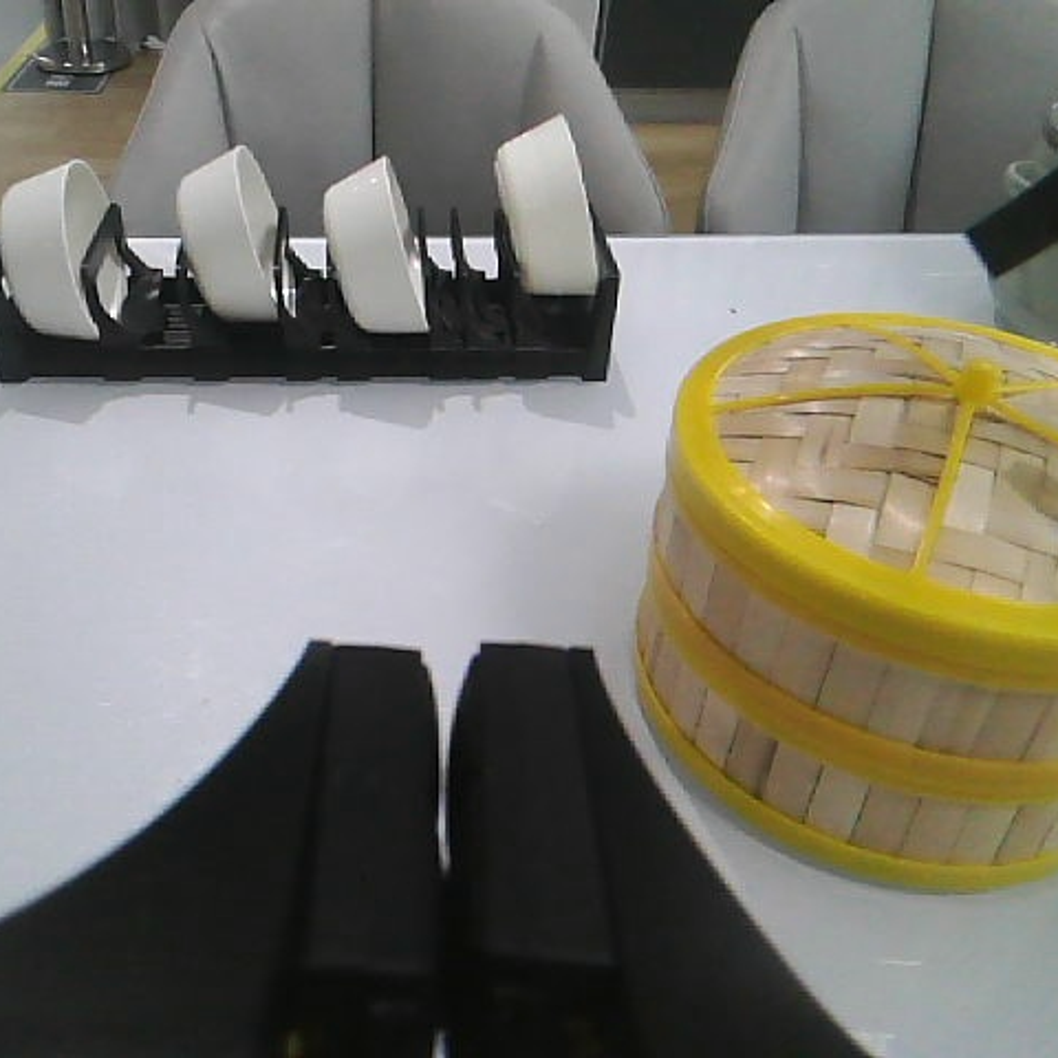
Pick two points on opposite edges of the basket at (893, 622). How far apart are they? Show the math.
Actual span: about 24.4 cm
Opposite edges: (893, 316), (893, 882)
Span in pixels = 882 - 316 = 566 px
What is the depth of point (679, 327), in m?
0.797
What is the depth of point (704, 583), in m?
0.426
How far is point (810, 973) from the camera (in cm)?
40.3
